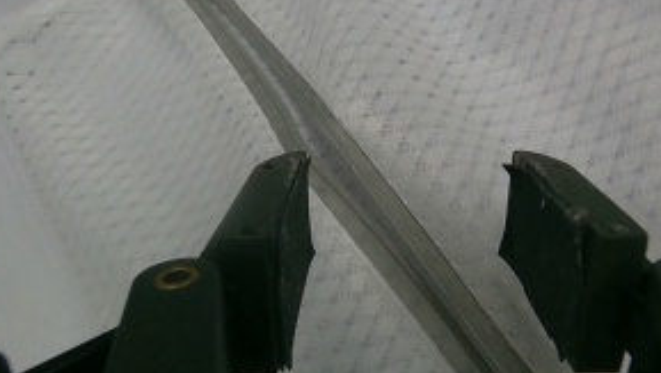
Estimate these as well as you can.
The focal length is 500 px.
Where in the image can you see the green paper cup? There isn't a green paper cup in this view.
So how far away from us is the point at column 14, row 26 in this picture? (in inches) 8.3 inches, roughly.
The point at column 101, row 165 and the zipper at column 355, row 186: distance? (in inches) I get 3.6 inches.
